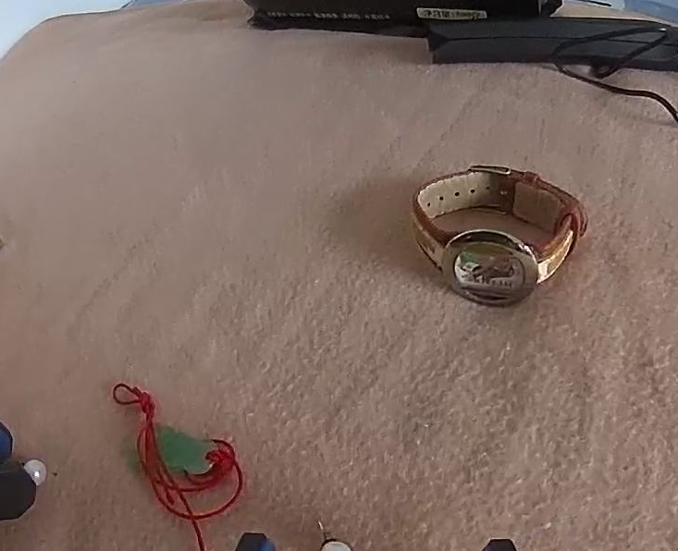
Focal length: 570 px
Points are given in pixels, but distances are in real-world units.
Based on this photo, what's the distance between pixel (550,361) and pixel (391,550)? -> roughly 7.8 cm
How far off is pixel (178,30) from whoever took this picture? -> roughly 46.8 cm
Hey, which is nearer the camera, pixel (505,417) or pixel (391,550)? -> pixel (391,550)
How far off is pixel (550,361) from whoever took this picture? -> roughly 16.8 cm
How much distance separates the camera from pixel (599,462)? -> roughly 14.2 cm
